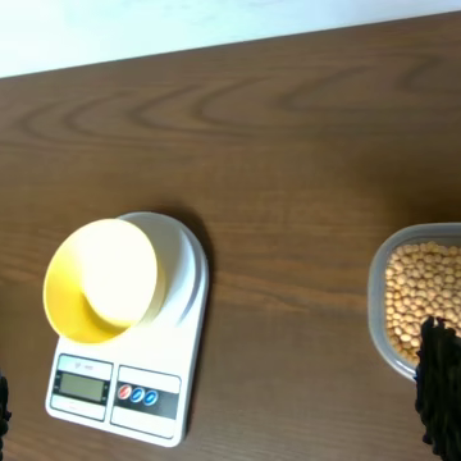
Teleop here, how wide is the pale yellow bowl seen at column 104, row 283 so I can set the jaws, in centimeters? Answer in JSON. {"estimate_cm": 11.5}
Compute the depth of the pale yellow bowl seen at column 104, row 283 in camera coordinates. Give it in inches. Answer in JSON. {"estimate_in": 16.8}
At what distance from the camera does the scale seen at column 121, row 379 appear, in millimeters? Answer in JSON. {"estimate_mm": 405}
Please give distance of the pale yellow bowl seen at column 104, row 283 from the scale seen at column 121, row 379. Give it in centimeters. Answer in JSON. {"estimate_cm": 9.6}
